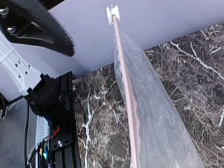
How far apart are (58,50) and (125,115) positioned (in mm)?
404

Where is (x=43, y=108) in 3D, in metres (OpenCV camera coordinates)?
(-0.166, 0.055, 0.501)

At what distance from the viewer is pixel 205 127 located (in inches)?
16.71

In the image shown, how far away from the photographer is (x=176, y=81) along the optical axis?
55.1cm

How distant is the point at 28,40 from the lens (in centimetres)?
16.0

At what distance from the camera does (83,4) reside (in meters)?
0.618

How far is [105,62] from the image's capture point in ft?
2.475

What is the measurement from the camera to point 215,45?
606 mm

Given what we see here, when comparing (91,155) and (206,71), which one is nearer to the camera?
(91,155)

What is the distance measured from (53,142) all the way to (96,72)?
26.7cm

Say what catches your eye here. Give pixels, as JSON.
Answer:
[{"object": "pink zipper", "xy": [132, 118]}]

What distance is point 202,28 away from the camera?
0.688m

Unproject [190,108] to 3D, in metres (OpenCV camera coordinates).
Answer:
(0.181, 0.054, 0.475)

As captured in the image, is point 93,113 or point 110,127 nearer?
point 110,127

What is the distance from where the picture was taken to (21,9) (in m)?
0.128

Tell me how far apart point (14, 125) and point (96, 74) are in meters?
0.320

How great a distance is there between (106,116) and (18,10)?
0.441 meters

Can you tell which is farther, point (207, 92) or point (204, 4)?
point (204, 4)
